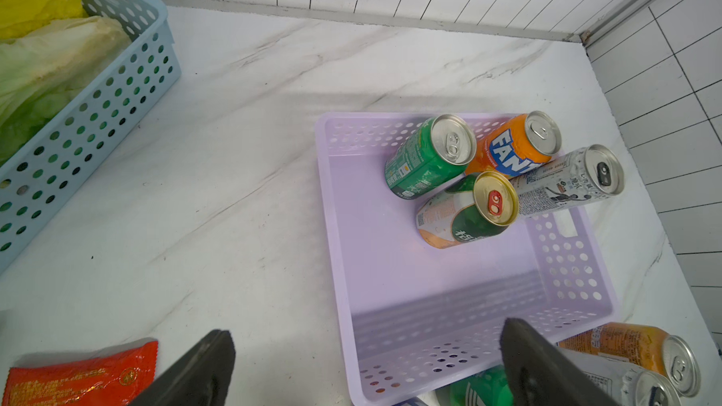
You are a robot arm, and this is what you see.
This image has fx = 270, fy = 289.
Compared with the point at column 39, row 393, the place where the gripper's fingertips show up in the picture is higher.
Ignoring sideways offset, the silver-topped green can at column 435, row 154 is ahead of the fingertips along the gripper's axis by 7 inches.
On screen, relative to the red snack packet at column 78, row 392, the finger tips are higher.
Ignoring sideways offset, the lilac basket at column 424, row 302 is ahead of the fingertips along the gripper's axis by 7 inches.
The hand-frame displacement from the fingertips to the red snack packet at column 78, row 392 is 9 inches to the left, 6 inches down and 2 inches forward.
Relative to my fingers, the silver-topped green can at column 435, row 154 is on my right.
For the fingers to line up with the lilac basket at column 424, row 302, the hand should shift 4 inches to the right.
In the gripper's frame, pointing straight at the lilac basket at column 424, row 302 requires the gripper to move down.
